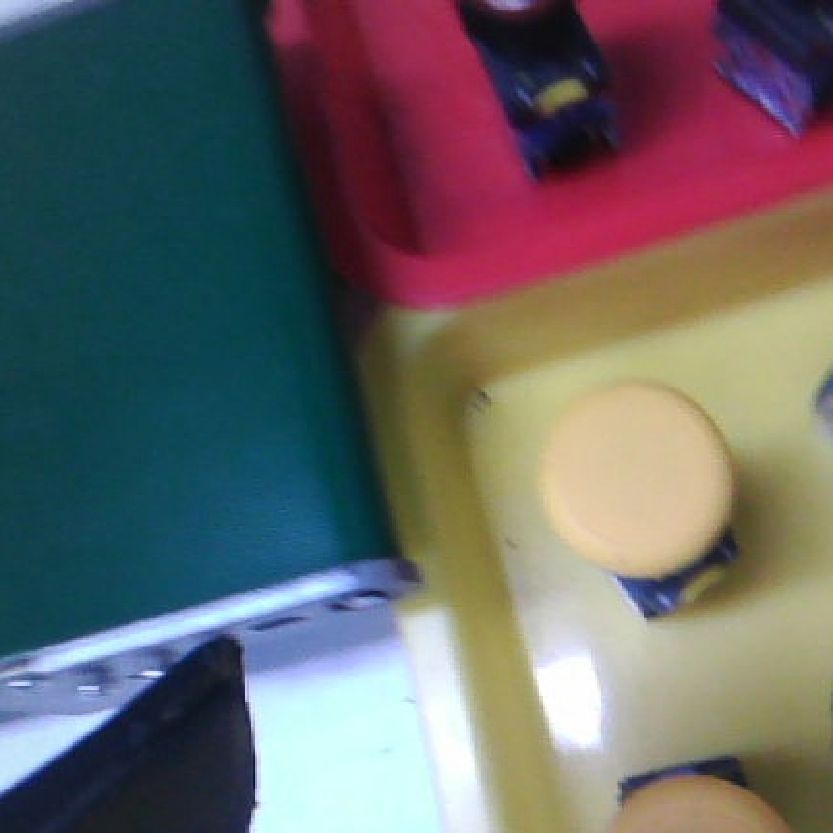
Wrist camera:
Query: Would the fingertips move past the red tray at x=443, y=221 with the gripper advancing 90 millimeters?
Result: no
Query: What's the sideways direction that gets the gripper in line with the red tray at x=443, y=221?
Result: left
